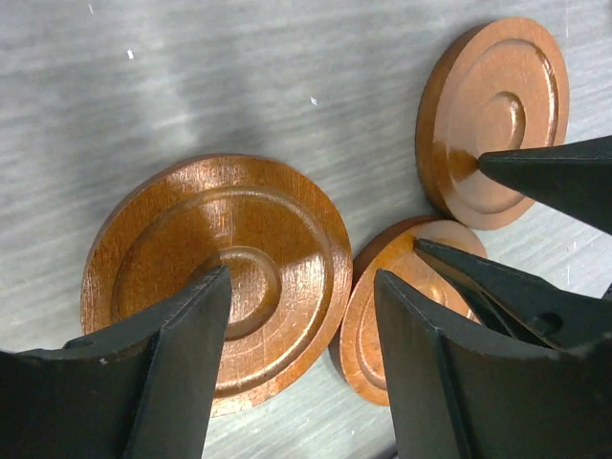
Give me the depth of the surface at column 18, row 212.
0.116 metres

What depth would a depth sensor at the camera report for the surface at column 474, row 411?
0.061 metres

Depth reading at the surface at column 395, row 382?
0.110 metres

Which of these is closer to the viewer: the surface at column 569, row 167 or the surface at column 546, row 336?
the surface at column 546, row 336

